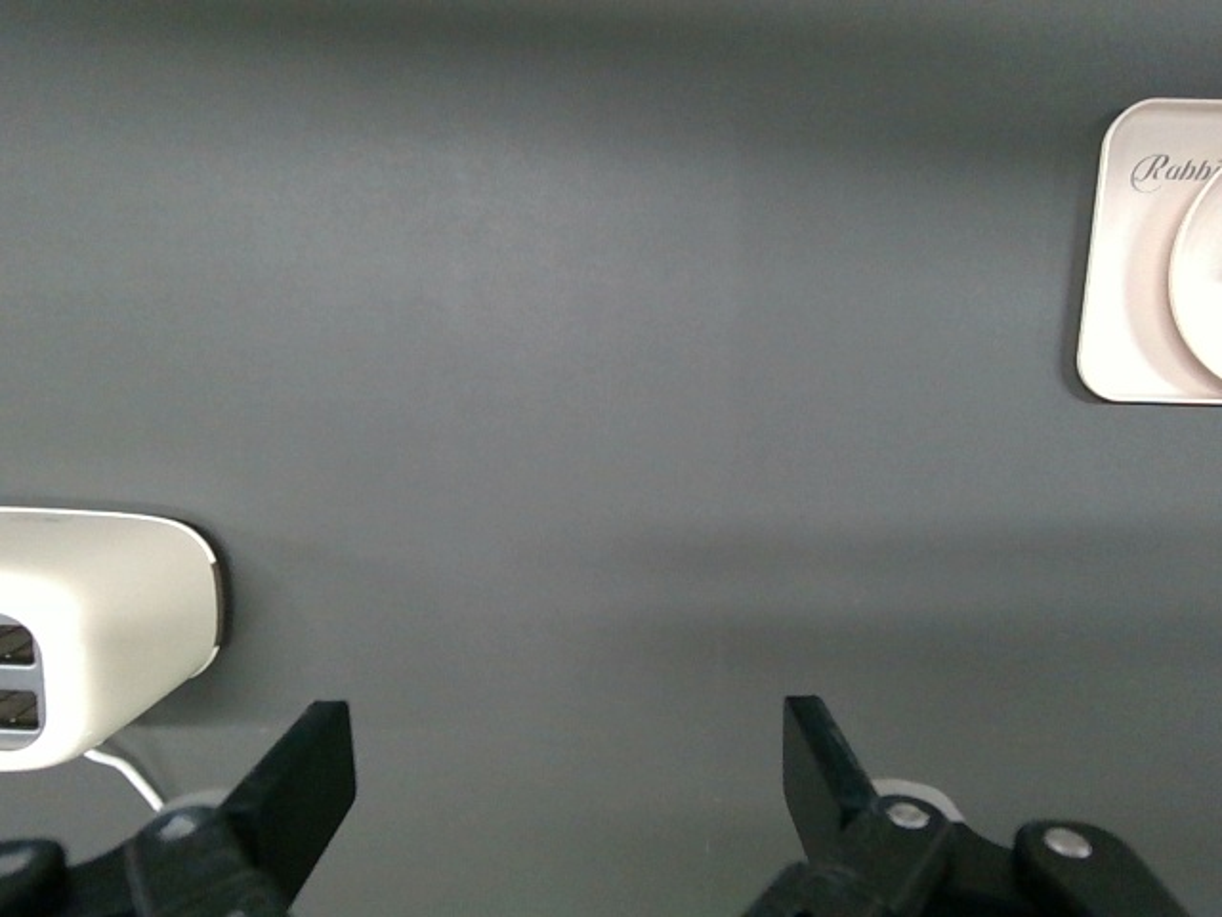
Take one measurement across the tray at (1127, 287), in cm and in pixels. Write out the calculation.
Physical span: about 22.3 cm
Edge pixels: (1149, 100), (1149, 400)
Span in the image = 400 - 100 = 300 px
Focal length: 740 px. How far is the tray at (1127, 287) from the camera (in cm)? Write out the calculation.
Depth = focal length * physical span / span in the image = 740 * 22.3 / 300 = 55.0 cm
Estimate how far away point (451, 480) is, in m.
0.587
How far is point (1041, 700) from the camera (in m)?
0.615
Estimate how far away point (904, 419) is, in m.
0.581
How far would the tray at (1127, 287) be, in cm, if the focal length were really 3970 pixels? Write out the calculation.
Depth = focal length * physical span / span in the image = 3970 * 22.3 / 300 = 295.1 cm
